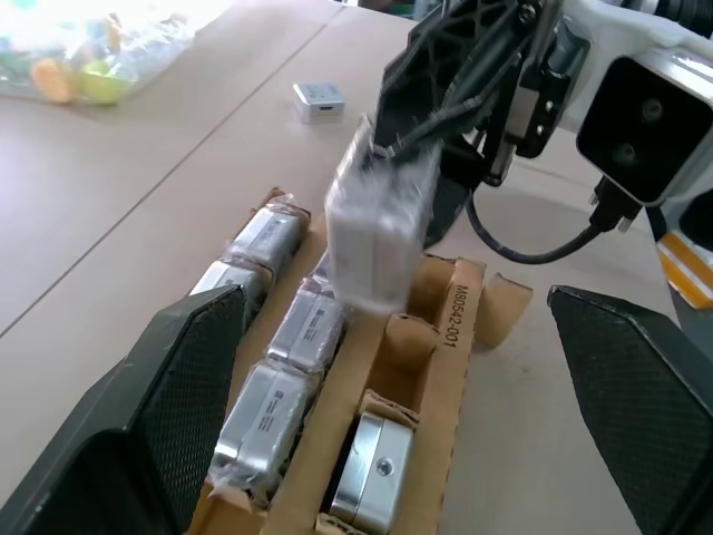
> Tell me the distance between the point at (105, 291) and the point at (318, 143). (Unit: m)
approximately 0.215 meters
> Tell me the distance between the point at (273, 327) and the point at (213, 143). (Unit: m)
approximately 0.218 meters
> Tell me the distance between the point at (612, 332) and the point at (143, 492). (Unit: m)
approximately 0.080 meters
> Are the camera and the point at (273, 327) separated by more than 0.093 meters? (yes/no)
yes
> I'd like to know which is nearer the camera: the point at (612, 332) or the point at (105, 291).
the point at (612, 332)
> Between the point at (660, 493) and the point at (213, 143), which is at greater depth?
the point at (213, 143)
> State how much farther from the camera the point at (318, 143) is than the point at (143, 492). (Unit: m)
approximately 0.322 meters
